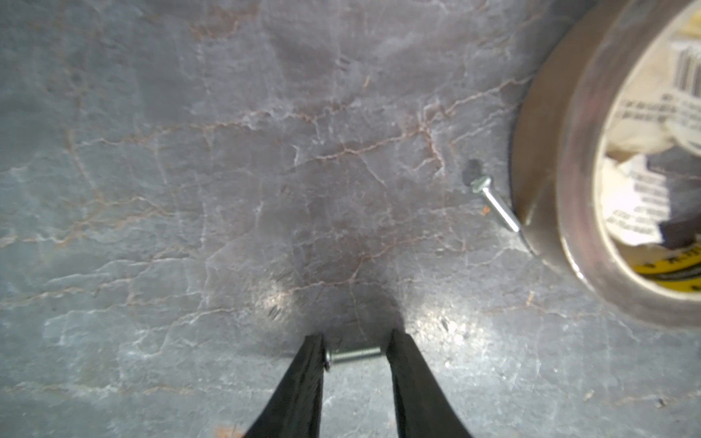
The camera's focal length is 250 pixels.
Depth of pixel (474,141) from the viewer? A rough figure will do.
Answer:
3 inches
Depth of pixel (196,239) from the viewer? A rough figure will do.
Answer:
3 inches
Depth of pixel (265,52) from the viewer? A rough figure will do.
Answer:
3 inches
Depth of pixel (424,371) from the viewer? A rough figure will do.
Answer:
3 inches
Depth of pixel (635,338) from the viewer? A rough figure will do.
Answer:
4 inches
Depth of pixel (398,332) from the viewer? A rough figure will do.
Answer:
4 inches
